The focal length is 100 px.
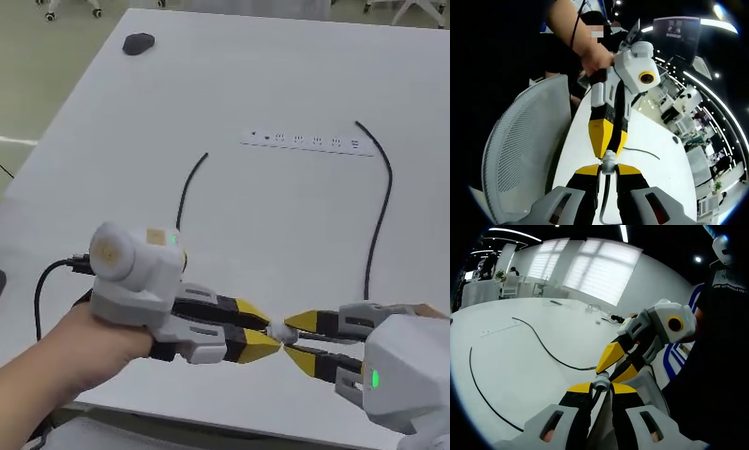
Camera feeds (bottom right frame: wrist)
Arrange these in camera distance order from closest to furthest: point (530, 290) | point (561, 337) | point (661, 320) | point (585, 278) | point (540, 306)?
1. point (661, 320)
2. point (561, 337)
3. point (540, 306)
4. point (585, 278)
5. point (530, 290)

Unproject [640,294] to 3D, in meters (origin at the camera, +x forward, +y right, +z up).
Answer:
(2.021, 0.930, 1.043)

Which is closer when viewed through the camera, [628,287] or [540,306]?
[540,306]

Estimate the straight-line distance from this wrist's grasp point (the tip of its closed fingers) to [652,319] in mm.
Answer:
136

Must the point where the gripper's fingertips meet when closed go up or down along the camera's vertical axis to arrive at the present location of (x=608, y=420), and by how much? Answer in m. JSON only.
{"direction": "down", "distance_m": 0.195}

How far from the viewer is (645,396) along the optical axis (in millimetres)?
231

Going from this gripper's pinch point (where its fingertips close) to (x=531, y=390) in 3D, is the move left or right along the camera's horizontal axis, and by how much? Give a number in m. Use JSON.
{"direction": "left", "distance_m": 0.207}

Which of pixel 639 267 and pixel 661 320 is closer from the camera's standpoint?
pixel 661 320

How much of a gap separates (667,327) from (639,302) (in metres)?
2.26

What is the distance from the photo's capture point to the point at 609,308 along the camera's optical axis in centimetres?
238.2

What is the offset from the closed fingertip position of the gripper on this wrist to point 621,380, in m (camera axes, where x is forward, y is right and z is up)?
(0.019, 0.027, -0.003)

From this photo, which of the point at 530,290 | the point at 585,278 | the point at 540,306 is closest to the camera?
the point at 540,306

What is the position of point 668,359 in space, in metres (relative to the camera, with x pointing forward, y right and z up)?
(1.752, 1.471, -0.445)

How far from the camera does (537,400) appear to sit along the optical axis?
19.2 cm

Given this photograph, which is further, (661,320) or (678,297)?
(678,297)

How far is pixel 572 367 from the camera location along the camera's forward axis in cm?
37.8

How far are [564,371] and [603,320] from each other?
1.08 meters

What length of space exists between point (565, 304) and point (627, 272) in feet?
5.91

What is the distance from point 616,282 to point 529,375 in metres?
2.52

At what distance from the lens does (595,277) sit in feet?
7.39

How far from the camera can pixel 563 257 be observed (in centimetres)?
224.9

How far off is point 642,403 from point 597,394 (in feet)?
0.18

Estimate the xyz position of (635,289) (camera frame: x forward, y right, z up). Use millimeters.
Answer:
(2029, 813, 1146)

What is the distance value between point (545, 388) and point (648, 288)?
250.2 cm

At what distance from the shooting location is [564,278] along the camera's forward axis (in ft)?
8.07

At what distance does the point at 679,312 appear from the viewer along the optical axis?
0.357ft

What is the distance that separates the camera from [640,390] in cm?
25.8
